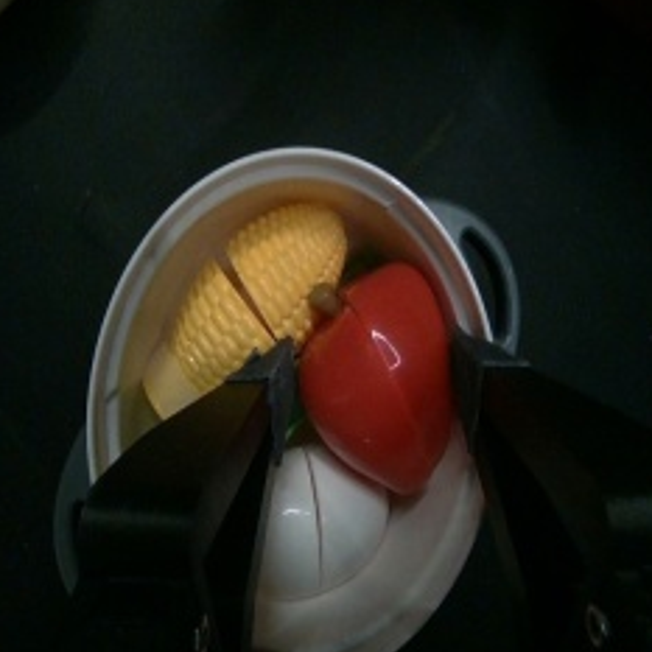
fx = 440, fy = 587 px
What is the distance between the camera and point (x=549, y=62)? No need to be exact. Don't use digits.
One hundred seventy-two millimetres.
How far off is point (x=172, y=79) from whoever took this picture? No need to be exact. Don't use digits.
One hundred sixty millimetres.
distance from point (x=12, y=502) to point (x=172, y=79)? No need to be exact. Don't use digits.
One hundred twenty-eight millimetres.
